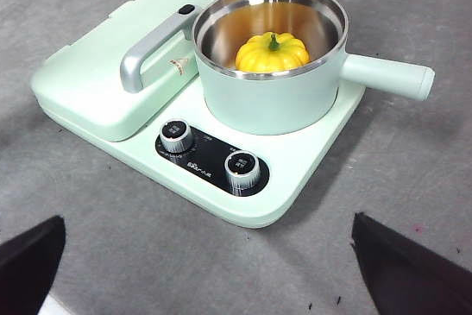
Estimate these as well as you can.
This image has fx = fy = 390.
Suppose you drive the end effector forward by 500 millimetres. Would you still come up short of the pumpkin @ x=272, y=52? True or false? Answer absent if you can't see it.
Answer:
false
